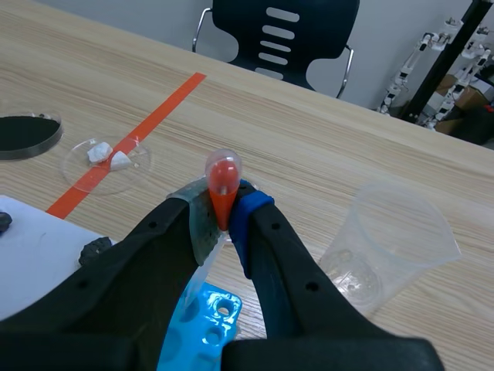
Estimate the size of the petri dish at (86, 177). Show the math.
Actual span ≈ 9.1 cm
Opposite edges: (61, 165), (150, 165)
Apparent span = 150 − 61 = 89 px
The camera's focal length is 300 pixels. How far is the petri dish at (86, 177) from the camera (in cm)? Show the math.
Depth = focal length × actual span ÷ apparent span = 300 × 9.1 ÷ 89 = 30.7 cm
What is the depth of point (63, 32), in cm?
50.5
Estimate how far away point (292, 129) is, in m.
0.431
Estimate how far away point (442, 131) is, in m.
1.771
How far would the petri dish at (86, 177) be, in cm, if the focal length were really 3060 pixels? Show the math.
Depth = focal length × actual span ÷ apparent span = 3060 × 9.1 ÷ 89 = 312.9 cm
